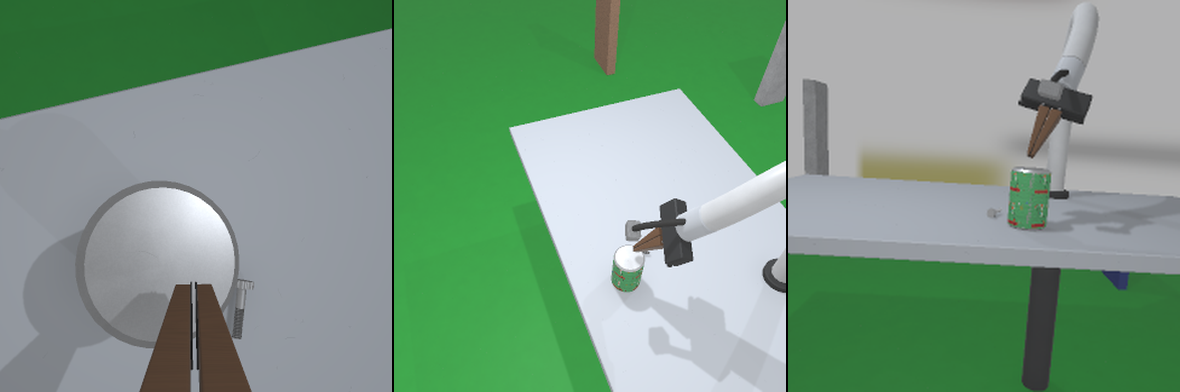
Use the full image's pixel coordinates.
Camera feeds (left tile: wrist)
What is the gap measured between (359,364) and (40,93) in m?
0.940

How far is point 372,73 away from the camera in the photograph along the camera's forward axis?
321 millimetres

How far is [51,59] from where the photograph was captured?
85.0cm

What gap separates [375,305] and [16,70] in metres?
0.993

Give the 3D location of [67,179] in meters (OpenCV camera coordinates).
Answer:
(-0.101, -0.013, 0.223)

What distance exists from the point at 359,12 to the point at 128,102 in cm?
136.9

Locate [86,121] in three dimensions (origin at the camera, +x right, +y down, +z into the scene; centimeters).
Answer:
(-8.9, -6.0, 23.3)

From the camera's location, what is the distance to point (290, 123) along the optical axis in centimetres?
28.4

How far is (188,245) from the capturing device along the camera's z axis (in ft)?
0.421

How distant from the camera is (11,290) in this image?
201 mm

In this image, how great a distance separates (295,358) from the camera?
249mm

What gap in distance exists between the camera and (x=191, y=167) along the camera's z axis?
0.251 metres

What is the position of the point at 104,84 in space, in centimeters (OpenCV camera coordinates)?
(-28.2, -34.0, 88.1)

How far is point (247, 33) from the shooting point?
3.428 feet

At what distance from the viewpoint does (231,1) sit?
1.047 m

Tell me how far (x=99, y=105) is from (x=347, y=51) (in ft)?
0.874
